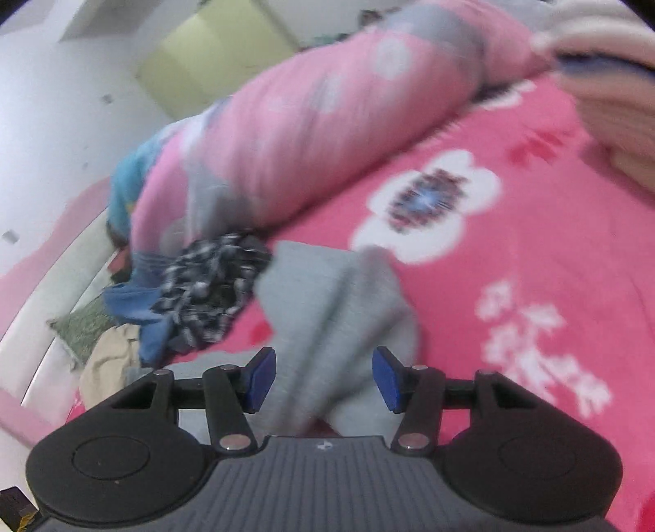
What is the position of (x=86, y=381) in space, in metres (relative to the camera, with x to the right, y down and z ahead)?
(-0.587, 0.239, 0.543)

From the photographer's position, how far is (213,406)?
6.8 centimetres

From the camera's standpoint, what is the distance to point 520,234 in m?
0.289

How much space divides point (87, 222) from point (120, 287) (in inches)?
32.04

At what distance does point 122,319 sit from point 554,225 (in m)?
0.841

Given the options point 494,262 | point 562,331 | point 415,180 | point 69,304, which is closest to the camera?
point 562,331

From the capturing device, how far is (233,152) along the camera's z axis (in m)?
0.550

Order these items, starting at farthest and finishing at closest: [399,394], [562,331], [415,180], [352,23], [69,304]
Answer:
[352,23]
[69,304]
[415,180]
[562,331]
[399,394]

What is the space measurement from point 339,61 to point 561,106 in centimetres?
45.3

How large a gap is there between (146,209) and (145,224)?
42 mm

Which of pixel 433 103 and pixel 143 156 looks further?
pixel 143 156

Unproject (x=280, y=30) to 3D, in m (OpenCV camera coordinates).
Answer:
(-0.324, -1.684, 1.516)

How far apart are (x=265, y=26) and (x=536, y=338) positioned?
7.265 ft

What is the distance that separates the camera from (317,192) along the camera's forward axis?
60.4 cm

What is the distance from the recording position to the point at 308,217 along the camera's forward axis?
0.629 meters

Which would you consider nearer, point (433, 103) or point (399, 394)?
point (399, 394)

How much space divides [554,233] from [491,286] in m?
0.099

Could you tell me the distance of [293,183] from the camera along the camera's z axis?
57.6 cm

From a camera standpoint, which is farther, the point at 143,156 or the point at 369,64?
the point at 143,156

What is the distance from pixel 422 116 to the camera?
1.712ft

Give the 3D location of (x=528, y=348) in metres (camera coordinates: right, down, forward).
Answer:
(0.161, 0.053, 0.205)

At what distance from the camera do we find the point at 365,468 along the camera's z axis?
1.97 inches

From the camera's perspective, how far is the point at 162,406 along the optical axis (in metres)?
0.064
